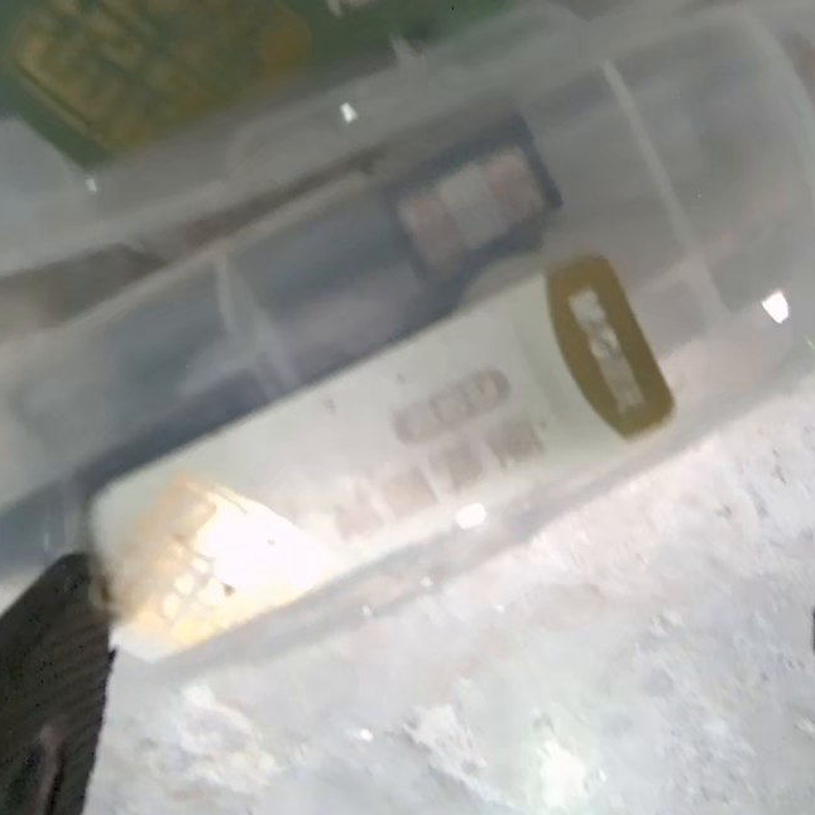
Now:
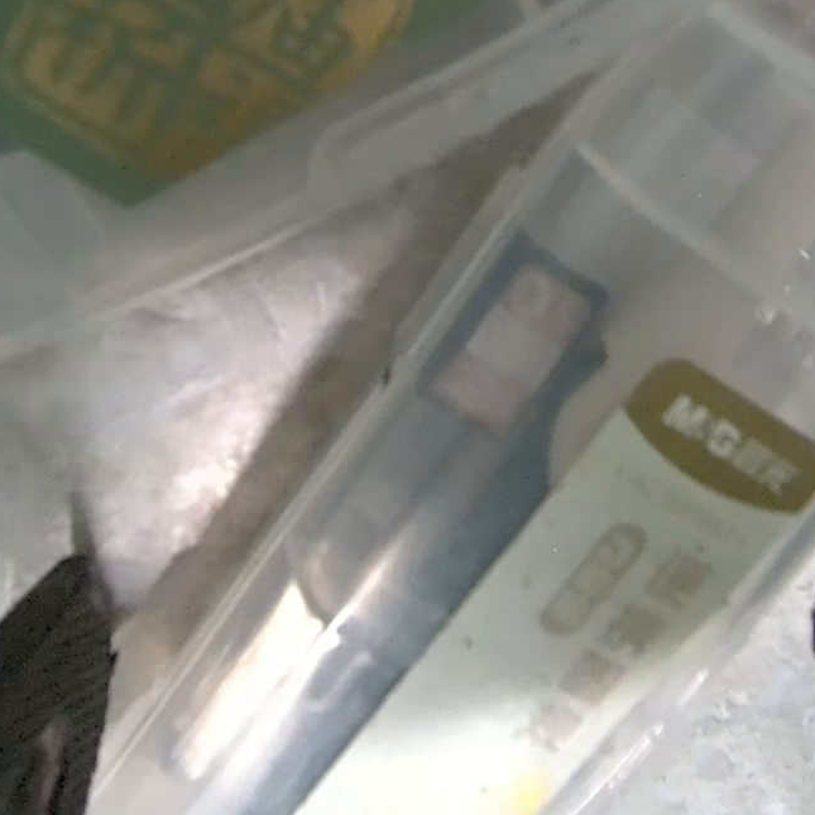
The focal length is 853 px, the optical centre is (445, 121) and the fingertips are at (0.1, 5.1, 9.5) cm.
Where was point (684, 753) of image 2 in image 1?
[625, 668]
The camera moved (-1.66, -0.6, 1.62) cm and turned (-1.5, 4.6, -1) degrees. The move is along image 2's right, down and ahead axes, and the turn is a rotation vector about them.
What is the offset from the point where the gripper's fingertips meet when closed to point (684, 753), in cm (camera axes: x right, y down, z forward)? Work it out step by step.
In image 1: (625, 668)
Lens distortion: small
Corrected for the turn = (625, 668) rotated by (1.5, -4.6, 1) degrees = (543, 633)
Parallax in x = 543 - 684 = -141 px
Pixels from centre = 543 - 445 = 98 px
Depth = (focal length × move right - pixels from centre × move ahead) / parallax = (853 × (-1.66) - 98 × 1.62) / (-141) = (-1415.98 - 158.76) / (-141) = -1574.74 / (-141) = 11.2 cm
Right of the camera ≈ 3.1 cm
Down from the camera ≈ 7.8 cm
Offset = (right, down, depth) - fingertips = (3.1, 7.8, 11.2) - (0.1, 5.1, 9.5) = (3.0, 2.7, 1.7) cm
Is that point where the fingertips would close? no
